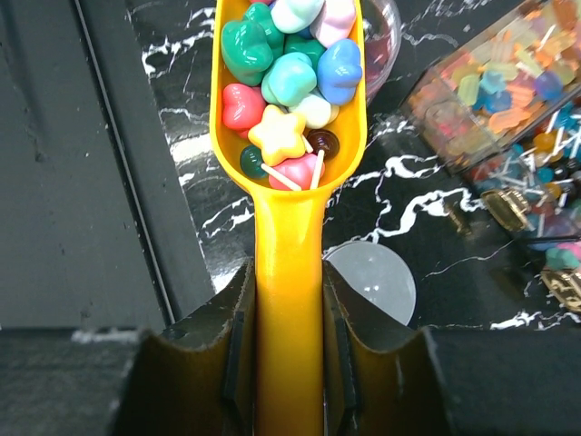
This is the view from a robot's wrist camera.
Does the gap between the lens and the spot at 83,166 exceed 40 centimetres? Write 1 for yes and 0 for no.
0

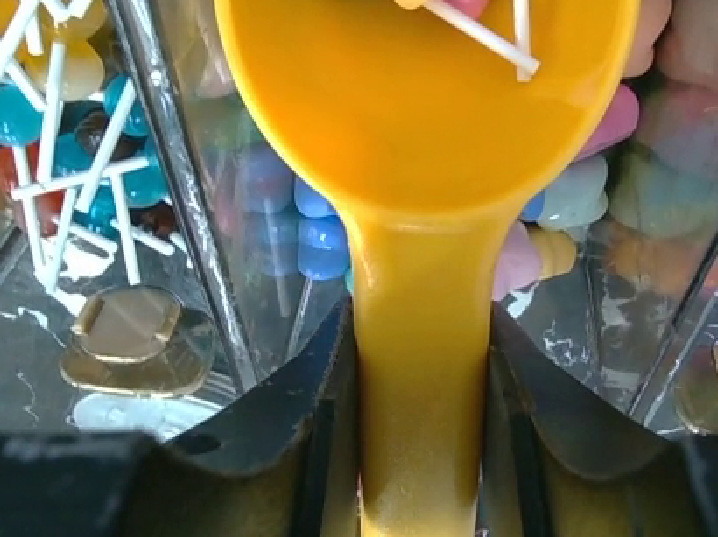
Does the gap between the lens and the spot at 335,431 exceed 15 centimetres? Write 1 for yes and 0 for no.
0

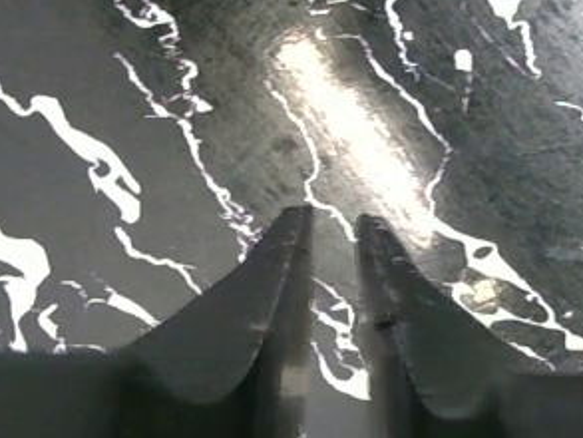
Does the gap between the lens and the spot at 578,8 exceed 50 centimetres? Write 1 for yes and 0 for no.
0

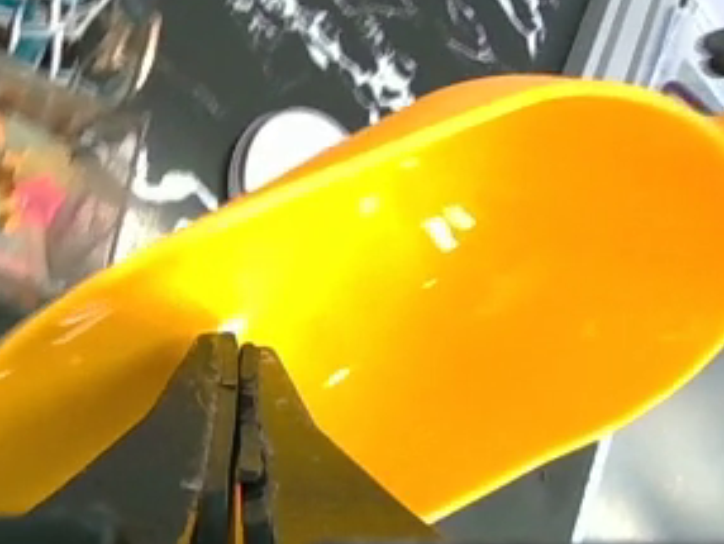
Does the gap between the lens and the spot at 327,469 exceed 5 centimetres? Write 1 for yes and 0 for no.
1

